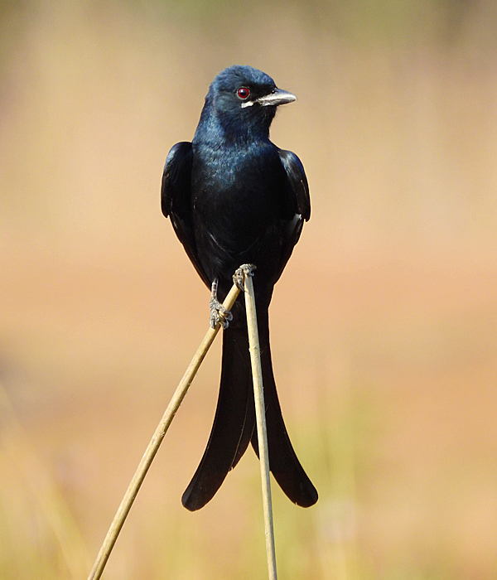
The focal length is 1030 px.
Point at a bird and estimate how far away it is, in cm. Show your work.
Position in the image: (230, 234)
Endpoints: (210, 499), (234, 68)
Size in the image = sqrt((234 - 210)**2 + (499 - 68)**2) = 432 px
True size ~ 29.2 cm
Distance from the camera = focal length * true size / size in the image = 1030 * 29.2 / 432 = 69.6 cm
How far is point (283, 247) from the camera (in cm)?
71.6
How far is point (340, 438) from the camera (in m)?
0.663
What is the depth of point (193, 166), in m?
0.704
